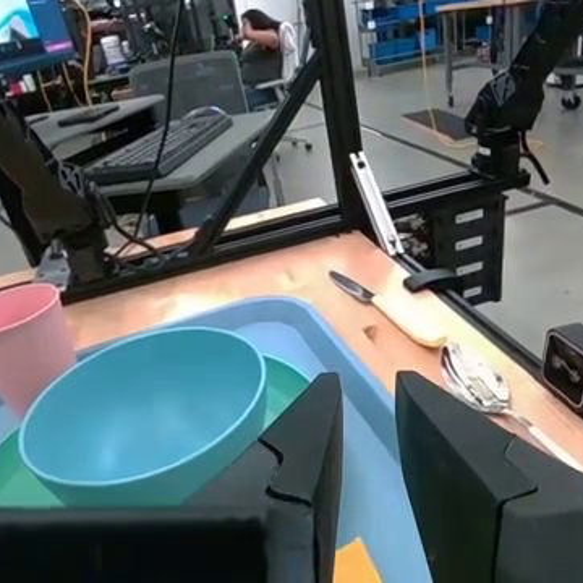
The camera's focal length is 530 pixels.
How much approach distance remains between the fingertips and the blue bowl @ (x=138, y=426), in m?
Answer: Approx. 0.22 metres.
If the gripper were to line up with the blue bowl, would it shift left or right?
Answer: Left.
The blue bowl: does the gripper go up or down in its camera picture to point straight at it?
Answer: Down.
